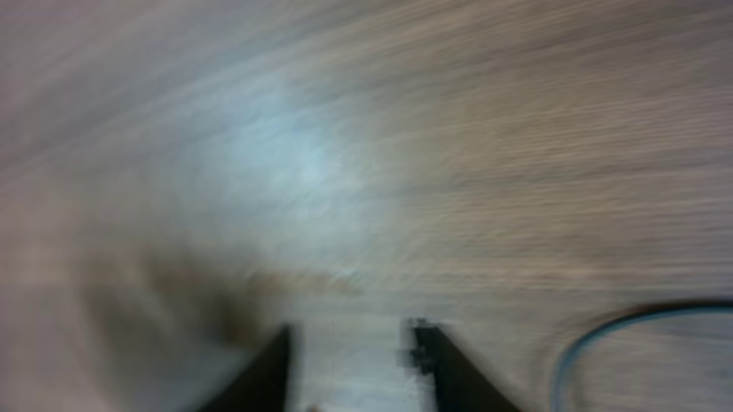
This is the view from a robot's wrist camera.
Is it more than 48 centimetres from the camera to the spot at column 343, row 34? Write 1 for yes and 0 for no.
0
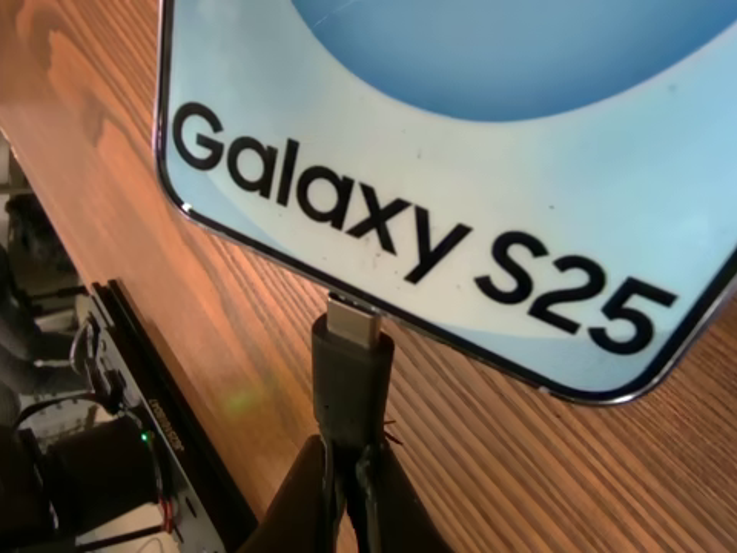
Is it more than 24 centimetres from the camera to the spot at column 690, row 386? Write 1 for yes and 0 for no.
0
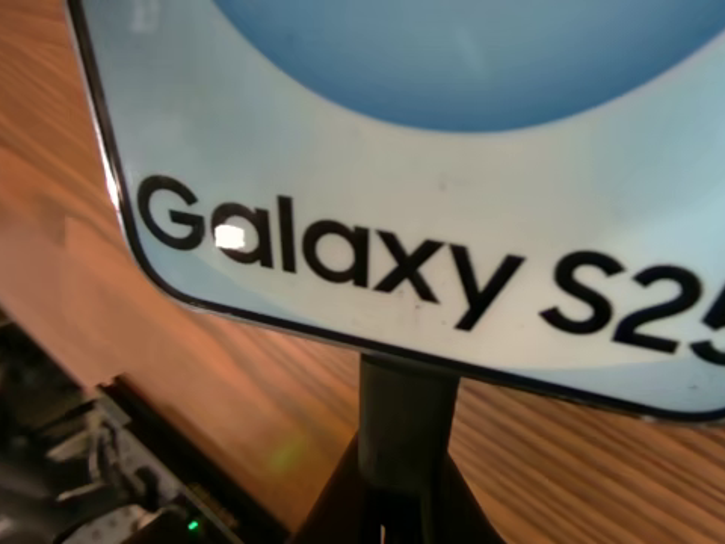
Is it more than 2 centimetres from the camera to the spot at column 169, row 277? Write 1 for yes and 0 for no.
1
